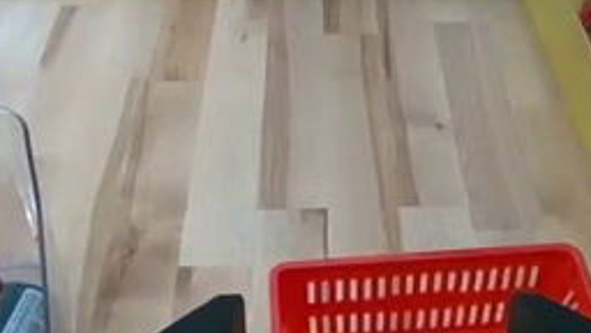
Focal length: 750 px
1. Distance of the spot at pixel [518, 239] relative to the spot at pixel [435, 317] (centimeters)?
9.1 cm
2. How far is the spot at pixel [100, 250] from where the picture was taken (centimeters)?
44.6 cm
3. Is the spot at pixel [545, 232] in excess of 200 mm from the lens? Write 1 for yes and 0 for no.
1
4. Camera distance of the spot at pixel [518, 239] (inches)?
17.3 in
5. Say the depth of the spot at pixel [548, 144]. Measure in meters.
0.494 m
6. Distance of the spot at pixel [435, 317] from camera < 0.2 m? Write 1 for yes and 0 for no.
0
